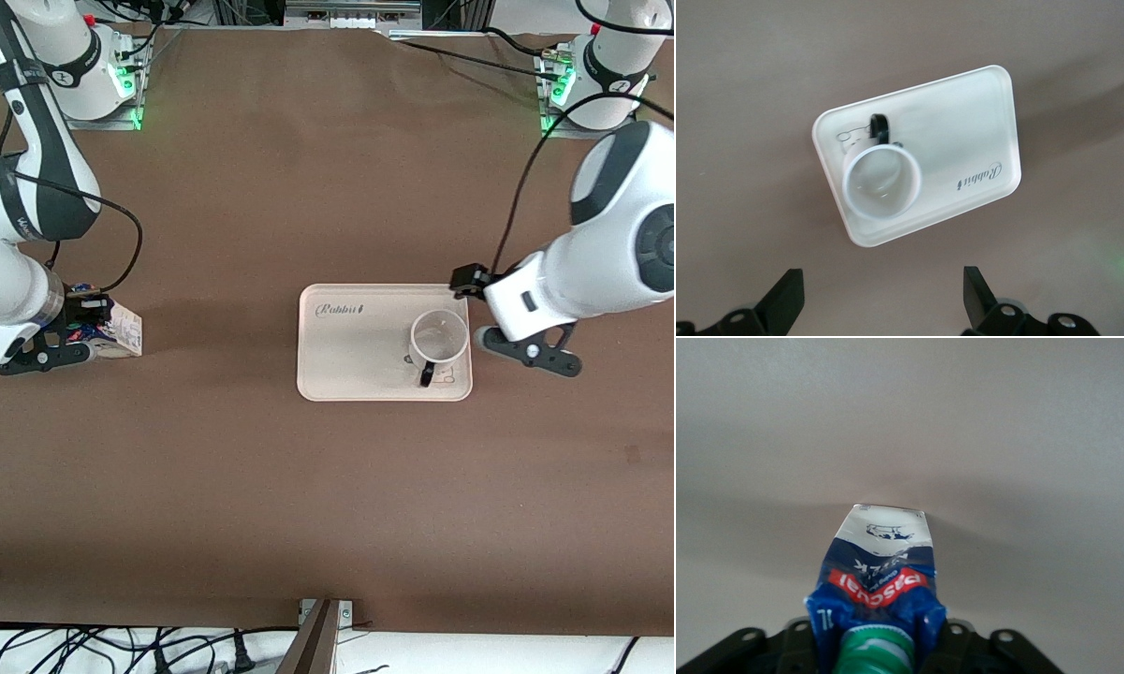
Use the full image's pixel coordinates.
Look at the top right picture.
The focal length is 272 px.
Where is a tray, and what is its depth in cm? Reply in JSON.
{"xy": [983, 106], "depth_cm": 42.7}
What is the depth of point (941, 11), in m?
0.372
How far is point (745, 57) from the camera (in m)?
0.325
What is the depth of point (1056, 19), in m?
0.422
